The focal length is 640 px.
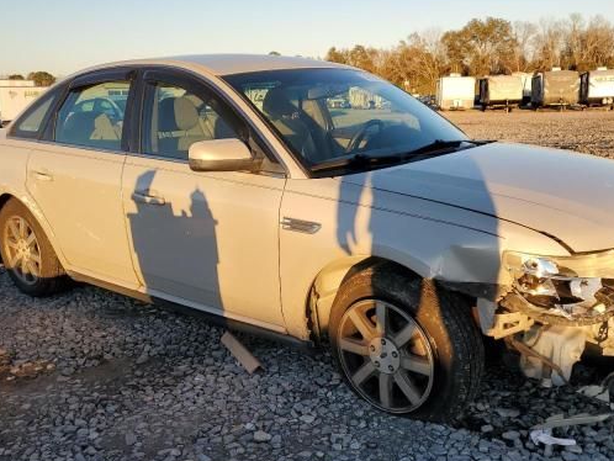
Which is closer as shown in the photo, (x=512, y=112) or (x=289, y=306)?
(x=289, y=306)

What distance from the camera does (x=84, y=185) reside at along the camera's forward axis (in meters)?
4.44

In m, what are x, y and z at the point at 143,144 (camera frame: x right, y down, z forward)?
(-1.05, -0.55, 4.18)

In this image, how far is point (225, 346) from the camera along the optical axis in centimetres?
429

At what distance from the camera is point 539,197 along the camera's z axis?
2.98 metres

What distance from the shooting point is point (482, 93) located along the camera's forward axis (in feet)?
154

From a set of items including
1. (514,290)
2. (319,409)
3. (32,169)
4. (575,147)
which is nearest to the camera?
(514,290)

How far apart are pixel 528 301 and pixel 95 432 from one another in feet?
7.50

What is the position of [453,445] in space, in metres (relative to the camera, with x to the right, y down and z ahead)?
(0.70, 1.03, 3.03)

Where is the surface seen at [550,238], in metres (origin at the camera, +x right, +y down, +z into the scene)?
(1.04, 0.03, 2.71)

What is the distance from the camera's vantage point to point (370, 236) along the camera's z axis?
3.09 m

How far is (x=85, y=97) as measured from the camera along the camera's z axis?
4.81 metres

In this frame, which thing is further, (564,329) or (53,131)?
(53,131)

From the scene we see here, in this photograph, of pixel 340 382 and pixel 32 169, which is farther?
pixel 32 169

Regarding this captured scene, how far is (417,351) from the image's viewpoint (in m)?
3.15

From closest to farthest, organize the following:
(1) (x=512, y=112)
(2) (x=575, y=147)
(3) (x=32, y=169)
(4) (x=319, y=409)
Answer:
(4) (x=319, y=409), (3) (x=32, y=169), (2) (x=575, y=147), (1) (x=512, y=112)

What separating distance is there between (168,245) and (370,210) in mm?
1454

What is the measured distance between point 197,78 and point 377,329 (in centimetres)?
193

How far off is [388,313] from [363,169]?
2.65ft

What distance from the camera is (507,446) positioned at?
301cm

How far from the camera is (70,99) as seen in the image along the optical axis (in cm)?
491

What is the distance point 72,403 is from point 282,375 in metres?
1.21

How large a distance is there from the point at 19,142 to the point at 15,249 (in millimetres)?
895
